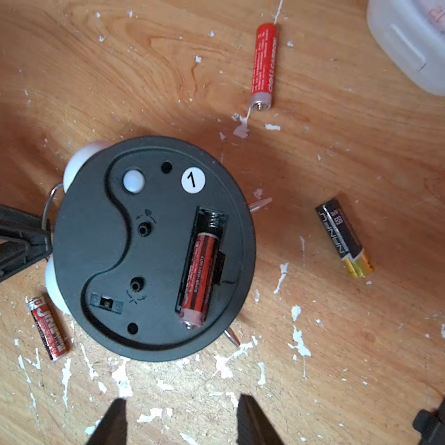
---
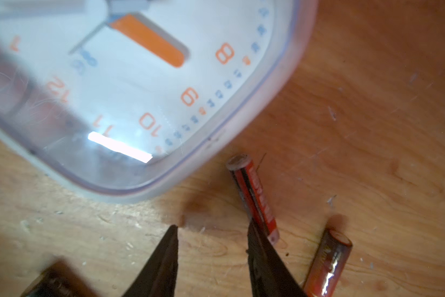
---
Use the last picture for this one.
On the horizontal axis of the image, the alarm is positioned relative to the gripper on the left.
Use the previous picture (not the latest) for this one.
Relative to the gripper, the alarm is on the left.
